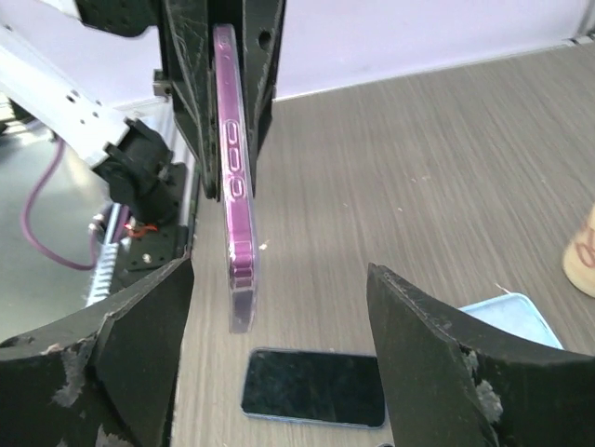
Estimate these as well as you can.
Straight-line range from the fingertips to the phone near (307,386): 11.9in.
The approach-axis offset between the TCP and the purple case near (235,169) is 1.3in.
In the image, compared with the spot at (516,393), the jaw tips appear higher.
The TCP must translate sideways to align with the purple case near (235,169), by 0.6in left.
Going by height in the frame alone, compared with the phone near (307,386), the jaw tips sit higher.
